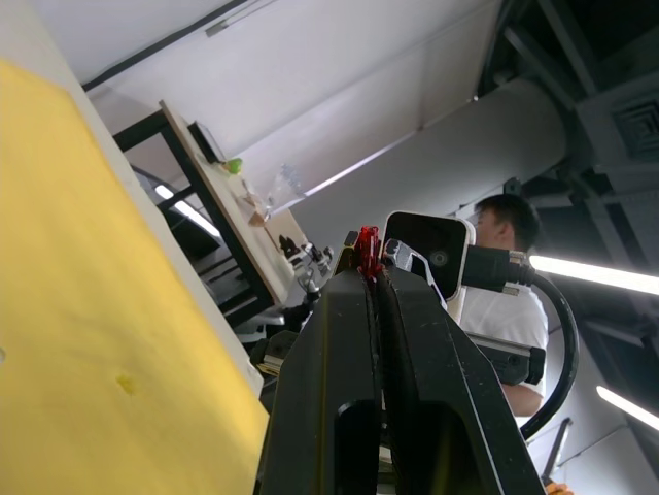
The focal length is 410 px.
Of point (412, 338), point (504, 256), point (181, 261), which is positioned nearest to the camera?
point (412, 338)

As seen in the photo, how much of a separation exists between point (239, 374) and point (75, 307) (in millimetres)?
319

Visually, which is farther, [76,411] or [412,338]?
[76,411]

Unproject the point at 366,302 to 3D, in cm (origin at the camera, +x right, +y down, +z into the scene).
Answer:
(0.7, 1.0, 7.7)

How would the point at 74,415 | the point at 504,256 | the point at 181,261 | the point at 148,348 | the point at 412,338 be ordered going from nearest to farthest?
the point at 412,338
the point at 504,256
the point at 74,415
the point at 148,348
the point at 181,261

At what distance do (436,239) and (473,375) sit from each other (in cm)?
14.0

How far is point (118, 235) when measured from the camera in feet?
1.616

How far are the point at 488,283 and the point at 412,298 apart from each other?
0.127 metres

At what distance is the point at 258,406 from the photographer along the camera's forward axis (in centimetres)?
60.0

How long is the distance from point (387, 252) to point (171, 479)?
29.1 centimetres

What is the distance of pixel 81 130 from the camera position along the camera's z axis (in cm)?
59.1

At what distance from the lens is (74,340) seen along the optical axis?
0.297m

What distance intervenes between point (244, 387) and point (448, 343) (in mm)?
577

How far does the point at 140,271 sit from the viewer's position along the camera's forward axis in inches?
19.23

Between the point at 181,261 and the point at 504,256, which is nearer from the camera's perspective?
the point at 504,256

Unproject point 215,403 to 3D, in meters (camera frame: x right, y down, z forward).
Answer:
(-0.129, 0.178, 0.466)

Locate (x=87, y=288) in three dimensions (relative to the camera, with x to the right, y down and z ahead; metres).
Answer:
(-0.212, 0.035, 0.355)

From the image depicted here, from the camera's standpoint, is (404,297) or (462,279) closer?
(404,297)

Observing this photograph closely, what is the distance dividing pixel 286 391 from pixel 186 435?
0.356 meters

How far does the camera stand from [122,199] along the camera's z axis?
1.887 feet

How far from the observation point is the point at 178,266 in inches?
25.36

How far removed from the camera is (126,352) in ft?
1.157

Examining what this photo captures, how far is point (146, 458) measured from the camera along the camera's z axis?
0.294 m
